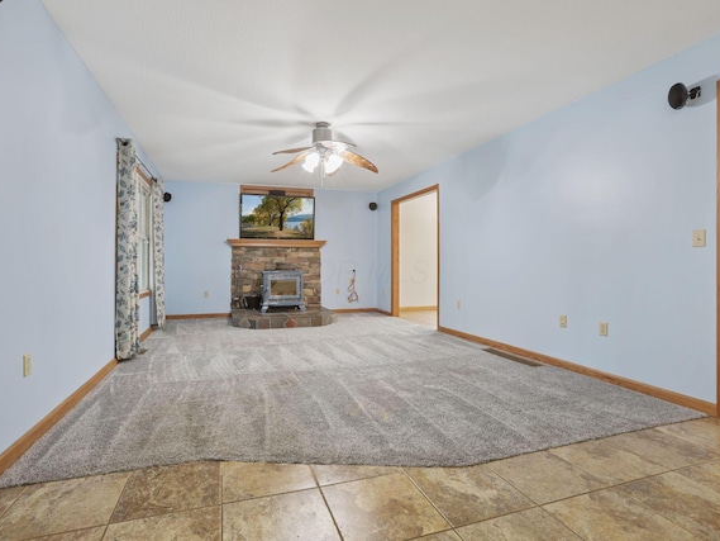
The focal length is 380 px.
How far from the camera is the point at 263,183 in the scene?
6517 millimetres

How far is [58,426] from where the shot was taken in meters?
2.11

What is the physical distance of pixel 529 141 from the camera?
12.6 feet

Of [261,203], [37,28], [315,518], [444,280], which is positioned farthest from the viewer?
[261,203]

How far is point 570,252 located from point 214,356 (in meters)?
3.46

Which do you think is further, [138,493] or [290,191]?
[290,191]

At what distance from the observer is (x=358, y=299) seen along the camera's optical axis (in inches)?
291

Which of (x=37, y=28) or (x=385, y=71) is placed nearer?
(x=37, y=28)

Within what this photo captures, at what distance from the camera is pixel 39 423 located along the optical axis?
1974mm

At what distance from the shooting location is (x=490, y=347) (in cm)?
427

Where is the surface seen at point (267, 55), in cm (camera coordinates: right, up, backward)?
(-61, 143, -253)

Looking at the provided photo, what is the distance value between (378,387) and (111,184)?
9.41 feet

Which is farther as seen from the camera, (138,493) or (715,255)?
(715,255)

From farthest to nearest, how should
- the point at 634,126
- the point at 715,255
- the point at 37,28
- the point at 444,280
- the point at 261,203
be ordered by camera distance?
1. the point at 261,203
2. the point at 444,280
3. the point at 634,126
4. the point at 715,255
5. the point at 37,28

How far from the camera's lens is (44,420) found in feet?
6.67

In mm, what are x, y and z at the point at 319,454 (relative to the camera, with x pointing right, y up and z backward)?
(-197, -883, -1843)

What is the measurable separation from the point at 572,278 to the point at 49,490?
146 inches

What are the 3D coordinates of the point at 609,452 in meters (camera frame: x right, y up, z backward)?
(1.22, -0.89, -1.92)

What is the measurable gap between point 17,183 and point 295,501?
193 cm

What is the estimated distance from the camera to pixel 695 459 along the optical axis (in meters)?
1.87

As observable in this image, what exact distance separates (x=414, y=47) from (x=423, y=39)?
0.29ft

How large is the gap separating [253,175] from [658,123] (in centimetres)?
499

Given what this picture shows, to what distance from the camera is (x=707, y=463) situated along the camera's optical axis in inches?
72.4
